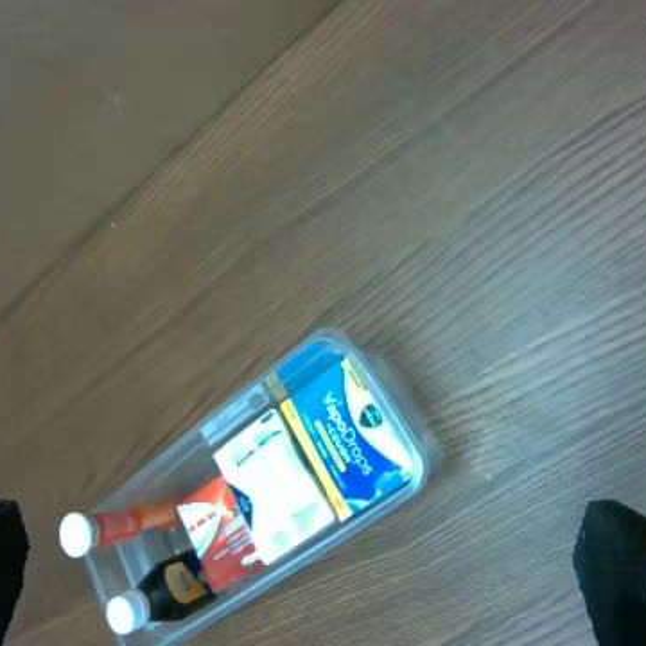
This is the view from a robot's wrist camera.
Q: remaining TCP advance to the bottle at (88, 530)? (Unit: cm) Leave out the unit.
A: 28.3
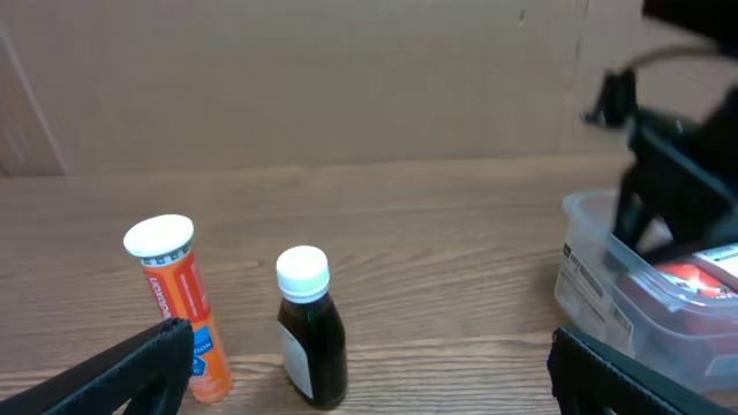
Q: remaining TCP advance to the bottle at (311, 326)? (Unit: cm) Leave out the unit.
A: 9.6
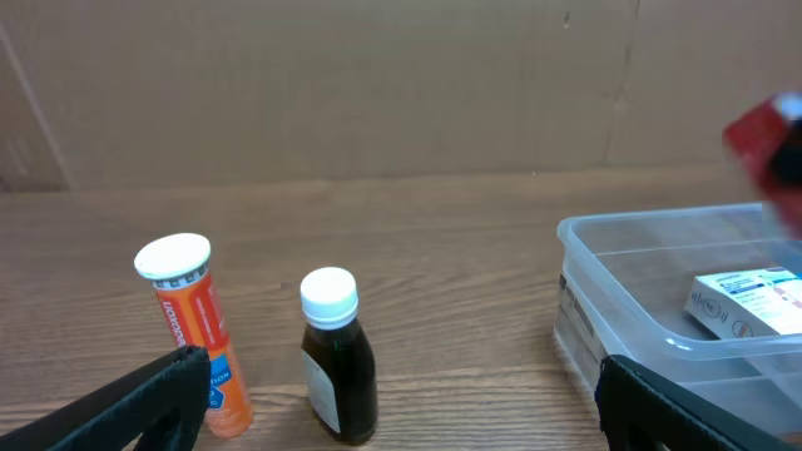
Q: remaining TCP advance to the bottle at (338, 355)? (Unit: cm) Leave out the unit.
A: 9.6
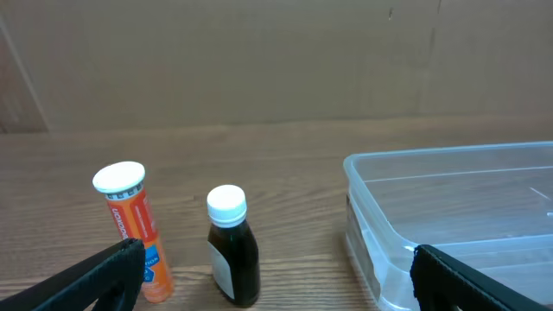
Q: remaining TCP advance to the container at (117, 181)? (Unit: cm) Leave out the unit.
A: 9.6
